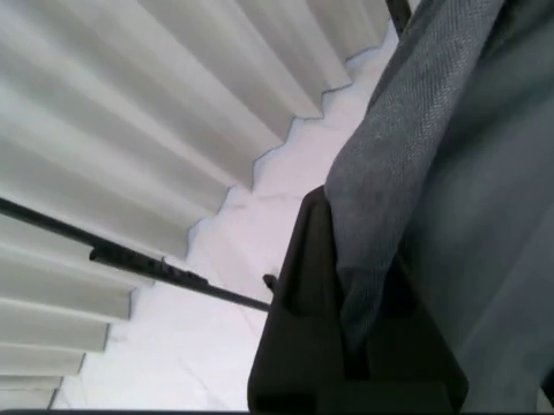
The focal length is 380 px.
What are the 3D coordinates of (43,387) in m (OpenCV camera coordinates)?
(-0.994, 0.772, 1.645)

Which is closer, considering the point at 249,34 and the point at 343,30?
the point at 249,34

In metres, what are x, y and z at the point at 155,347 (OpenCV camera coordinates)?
(-0.475, 0.551, 1.496)

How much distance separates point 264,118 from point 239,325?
30.65 inches

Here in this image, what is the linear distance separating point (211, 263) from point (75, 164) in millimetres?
605

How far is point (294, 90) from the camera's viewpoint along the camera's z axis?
55.58 inches

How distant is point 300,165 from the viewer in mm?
1493

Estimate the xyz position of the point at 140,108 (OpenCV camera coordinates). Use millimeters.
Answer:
(-414, -301, 1168)

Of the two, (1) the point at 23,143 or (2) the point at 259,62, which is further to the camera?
(2) the point at 259,62

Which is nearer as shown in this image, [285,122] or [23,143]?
[23,143]

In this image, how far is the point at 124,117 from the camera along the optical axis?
46.93 inches

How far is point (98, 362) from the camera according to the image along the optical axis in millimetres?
1626

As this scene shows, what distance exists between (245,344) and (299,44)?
3.523ft

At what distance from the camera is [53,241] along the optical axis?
50.68 inches

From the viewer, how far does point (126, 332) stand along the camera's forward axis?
1.614 m

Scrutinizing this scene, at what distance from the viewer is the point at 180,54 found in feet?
3.775

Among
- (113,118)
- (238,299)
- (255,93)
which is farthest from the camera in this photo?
(255,93)

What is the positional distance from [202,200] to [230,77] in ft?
1.635

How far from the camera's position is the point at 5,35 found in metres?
0.916

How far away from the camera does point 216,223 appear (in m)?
1.602

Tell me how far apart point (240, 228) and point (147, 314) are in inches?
21.27

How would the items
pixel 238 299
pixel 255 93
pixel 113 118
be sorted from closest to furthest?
pixel 238 299, pixel 113 118, pixel 255 93

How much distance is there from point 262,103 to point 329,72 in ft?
0.971
